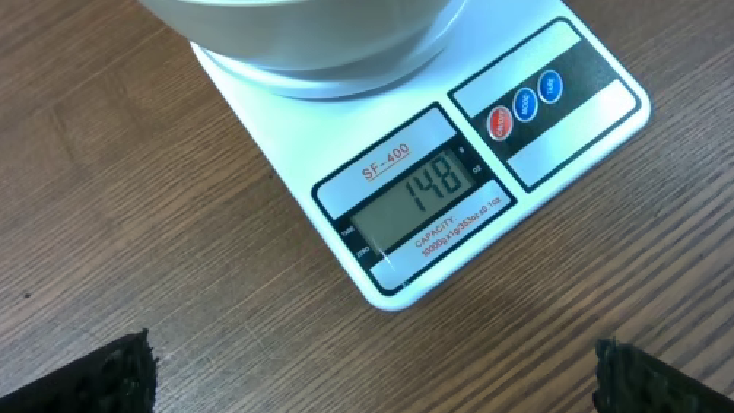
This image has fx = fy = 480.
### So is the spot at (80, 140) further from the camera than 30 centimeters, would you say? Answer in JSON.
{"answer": false}

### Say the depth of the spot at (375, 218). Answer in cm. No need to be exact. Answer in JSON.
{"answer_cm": 19}

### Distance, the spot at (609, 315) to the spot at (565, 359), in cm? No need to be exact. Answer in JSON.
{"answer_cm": 3}

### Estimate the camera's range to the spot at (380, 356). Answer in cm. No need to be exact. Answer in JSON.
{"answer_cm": 20}

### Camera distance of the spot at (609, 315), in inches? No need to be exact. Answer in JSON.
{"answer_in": 8}

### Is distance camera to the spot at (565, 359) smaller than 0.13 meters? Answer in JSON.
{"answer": false}

